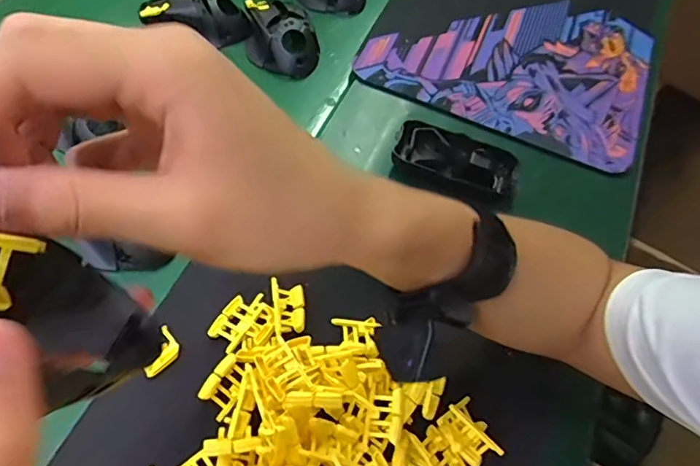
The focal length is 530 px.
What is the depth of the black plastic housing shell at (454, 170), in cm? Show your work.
Opposite edges: (393, 148), (515, 187)
Actual span ≈ 11.5 cm
Apparent span = √((515 - 393)² + (187 - 148)²) = 128 px
Distance = focal length · actual span / apparent span = 530 · 11.5 / 128 = 47.6 cm
